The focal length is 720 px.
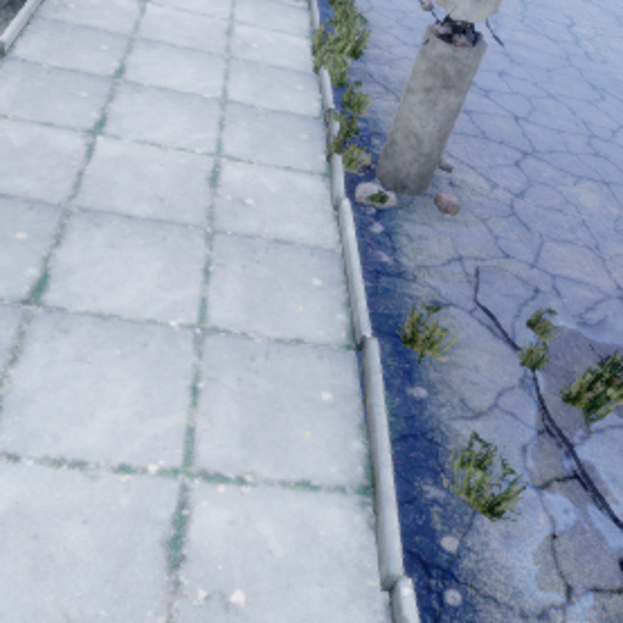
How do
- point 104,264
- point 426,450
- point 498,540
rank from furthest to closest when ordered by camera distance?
point 104,264 > point 426,450 > point 498,540

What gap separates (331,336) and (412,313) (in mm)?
545

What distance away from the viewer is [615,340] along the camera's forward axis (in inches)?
214

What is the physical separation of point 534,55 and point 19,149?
24.4 ft

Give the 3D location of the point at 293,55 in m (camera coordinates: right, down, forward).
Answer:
(-0.20, -2.92, 7.78)

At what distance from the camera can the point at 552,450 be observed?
4.57 m

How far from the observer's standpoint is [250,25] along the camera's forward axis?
8088mm

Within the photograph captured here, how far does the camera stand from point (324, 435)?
13.8ft

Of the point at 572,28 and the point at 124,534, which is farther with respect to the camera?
the point at 572,28

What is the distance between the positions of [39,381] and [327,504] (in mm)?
1654

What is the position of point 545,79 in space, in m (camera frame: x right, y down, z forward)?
(3.12, -3.11, 9.19)

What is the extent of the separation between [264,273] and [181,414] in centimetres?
133

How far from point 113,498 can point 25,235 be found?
1.98 metres

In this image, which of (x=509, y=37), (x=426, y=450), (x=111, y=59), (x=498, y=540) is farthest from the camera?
(x=509, y=37)

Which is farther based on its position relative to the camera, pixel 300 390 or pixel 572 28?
pixel 572 28

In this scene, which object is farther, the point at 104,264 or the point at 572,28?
the point at 572,28

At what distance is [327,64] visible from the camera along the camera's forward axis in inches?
291

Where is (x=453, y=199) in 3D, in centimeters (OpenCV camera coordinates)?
(123, -100, 617)

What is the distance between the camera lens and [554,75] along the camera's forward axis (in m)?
9.40

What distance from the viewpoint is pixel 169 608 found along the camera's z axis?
3369mm

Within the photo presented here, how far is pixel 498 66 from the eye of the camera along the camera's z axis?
913 centimetres

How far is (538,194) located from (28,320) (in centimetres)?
479

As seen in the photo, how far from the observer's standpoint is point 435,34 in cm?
537
